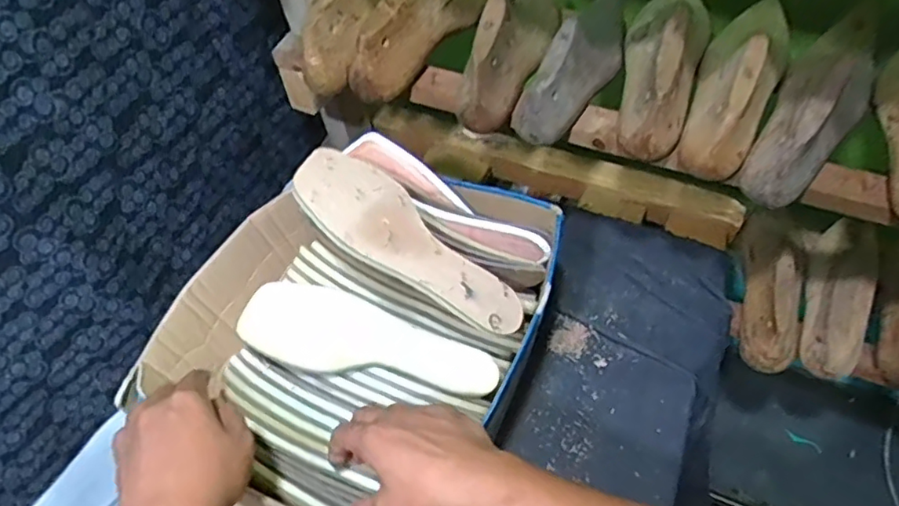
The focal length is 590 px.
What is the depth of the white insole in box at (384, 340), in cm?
56.4
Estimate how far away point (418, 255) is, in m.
0.522
